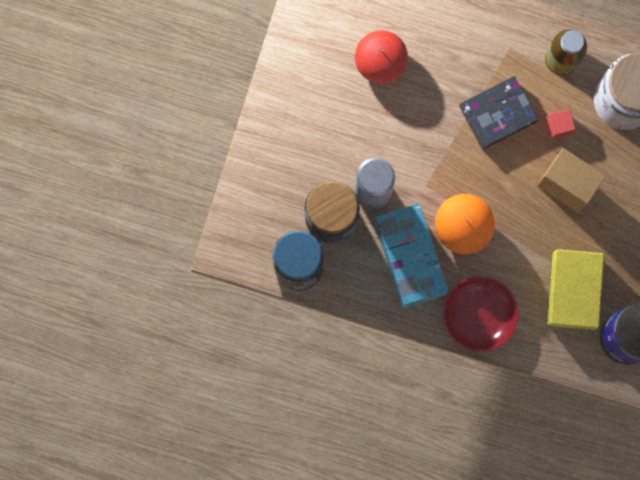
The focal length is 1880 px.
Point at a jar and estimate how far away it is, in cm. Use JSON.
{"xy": [331, 212], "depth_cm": 258.3}
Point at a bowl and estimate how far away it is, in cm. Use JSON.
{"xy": [480, 314], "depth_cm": 266.4}
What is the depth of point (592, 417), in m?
3.488
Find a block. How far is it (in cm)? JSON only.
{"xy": [560, 123], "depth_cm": 267.0}
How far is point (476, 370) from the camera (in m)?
3.498
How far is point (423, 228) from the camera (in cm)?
261.6
